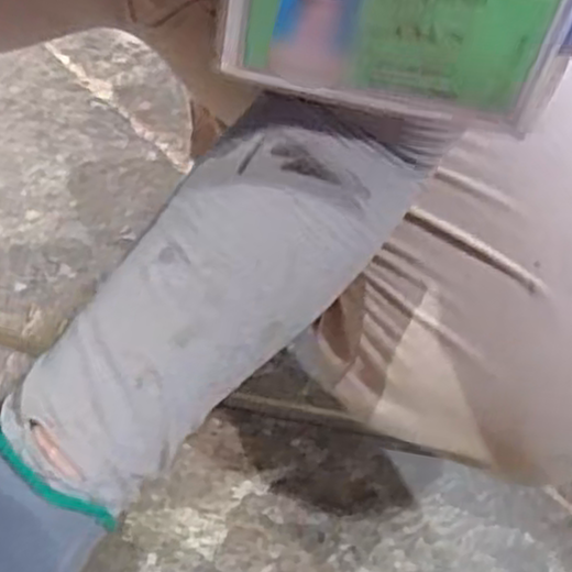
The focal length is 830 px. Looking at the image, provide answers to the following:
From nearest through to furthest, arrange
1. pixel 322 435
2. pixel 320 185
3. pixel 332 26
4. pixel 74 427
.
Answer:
1. pixel 332 26
2. pixel 74 427
3. pixel 320 185
4. pixel 322 435

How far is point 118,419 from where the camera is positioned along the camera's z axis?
0.290 metres

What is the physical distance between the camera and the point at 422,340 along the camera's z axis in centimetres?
38.4

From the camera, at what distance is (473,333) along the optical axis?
375mm

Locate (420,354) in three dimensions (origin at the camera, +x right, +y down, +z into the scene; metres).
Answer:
(0.060, 0.032, 0.386)

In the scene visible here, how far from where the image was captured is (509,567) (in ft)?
1.664

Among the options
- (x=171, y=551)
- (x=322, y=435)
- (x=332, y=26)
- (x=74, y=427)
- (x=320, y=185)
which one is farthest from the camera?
(x=322, y=435)

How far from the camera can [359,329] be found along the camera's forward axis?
40.1cm

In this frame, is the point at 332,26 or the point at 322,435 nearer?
the point at 332,26

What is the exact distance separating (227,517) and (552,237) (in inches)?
9.87

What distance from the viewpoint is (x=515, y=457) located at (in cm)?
38.5

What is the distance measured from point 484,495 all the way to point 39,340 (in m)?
0.319

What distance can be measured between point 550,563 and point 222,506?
0.200 meters

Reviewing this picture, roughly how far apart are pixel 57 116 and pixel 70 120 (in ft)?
0.044

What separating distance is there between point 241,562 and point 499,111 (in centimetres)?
31.5

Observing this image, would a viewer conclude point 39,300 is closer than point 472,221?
No

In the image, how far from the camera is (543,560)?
0.514 metres

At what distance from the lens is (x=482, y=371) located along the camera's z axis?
1.238 feet

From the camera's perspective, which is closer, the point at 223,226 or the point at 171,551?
the point at 223,226

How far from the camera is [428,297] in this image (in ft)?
1.251

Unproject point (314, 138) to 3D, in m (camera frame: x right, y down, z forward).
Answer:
(0.010, -0.055, 0.321)

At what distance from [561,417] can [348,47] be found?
0.655 feet

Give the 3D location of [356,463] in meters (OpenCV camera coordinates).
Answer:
(0.046, 0.117, 0.545)
